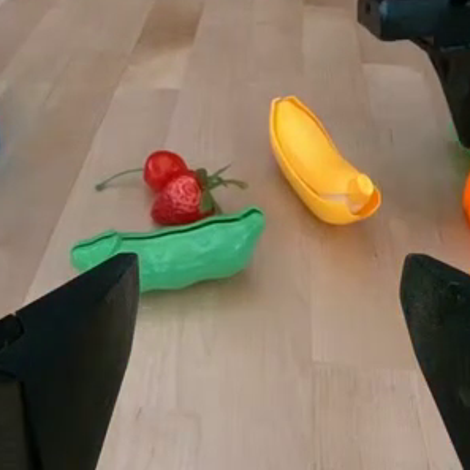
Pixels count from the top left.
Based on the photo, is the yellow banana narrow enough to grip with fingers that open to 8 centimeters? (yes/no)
Yes.

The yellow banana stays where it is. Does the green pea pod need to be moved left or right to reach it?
Right.

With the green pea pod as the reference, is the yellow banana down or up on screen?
Up.

